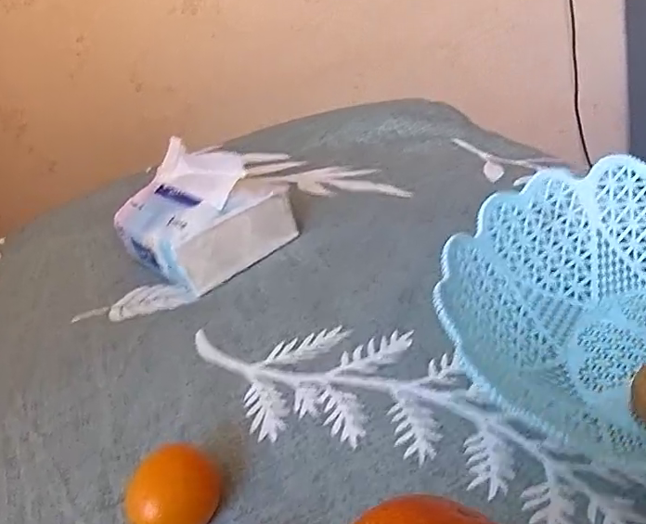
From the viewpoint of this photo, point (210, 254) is 38 centimeters away.
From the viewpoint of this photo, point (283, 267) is 38 centimeters away.
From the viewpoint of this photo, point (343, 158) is 53 centimeters away.
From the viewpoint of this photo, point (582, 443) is 17 centimeters away.
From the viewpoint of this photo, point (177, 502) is 21 centimeters away.
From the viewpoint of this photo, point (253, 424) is 27 centimeters away.
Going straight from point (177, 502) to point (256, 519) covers 4 centimeters.
